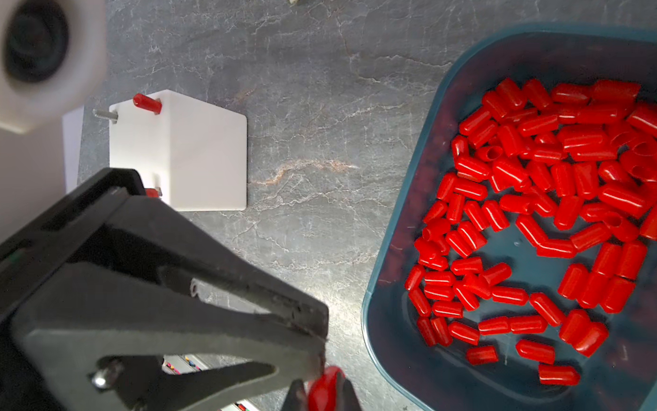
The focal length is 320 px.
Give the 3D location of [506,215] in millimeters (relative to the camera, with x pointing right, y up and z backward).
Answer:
(140, -8, -257)

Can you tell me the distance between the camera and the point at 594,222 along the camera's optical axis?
0.231 meters

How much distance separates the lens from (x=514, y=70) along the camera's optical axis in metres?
0.242

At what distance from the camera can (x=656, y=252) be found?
21.2 centimetres

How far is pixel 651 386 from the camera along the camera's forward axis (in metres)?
0.171

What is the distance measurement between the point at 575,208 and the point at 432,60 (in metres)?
0.157

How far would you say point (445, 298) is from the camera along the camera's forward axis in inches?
10.66

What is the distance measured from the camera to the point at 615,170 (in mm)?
220

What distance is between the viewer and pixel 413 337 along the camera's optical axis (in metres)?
0.281

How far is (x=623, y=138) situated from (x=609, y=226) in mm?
54

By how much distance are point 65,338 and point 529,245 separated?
0.920 feet

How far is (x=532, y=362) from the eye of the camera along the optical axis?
0.805 ft

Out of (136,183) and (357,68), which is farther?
(357,68)

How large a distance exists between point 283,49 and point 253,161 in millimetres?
123

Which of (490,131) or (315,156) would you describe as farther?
(315,156)

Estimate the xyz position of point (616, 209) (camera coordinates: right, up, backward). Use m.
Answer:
(0.189, -0.003, -0.218)

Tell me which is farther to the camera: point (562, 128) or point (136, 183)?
point (562, 128)

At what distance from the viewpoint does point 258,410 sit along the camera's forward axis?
38.9 centimetres

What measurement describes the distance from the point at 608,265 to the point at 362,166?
0.649ft

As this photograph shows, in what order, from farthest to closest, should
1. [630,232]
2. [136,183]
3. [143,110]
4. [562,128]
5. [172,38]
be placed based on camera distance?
[172,38] → [143,110] → [562,128] → [630,232] → [136,183]

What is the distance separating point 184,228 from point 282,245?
0.257 metres

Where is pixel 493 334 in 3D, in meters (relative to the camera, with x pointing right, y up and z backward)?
(0.130, -0.095, -0.253)

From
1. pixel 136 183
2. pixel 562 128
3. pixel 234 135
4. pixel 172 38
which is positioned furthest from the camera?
pixel 172 38
